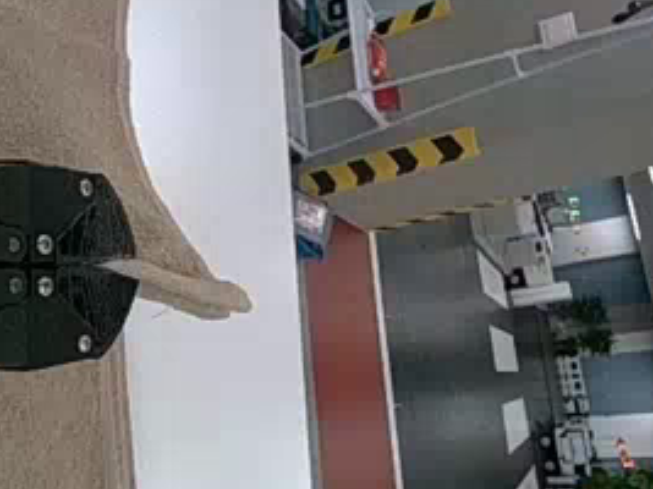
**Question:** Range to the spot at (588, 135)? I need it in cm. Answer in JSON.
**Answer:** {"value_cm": 211}

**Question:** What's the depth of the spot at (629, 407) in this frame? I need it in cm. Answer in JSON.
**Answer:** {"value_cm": 1164}

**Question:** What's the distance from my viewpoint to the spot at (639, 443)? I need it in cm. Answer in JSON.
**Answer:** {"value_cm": 1140}

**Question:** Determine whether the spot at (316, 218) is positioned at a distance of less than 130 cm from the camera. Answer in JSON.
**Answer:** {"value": false}

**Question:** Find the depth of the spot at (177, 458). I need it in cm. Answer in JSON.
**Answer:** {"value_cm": 35}

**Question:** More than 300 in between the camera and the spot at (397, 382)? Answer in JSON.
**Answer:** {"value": false}

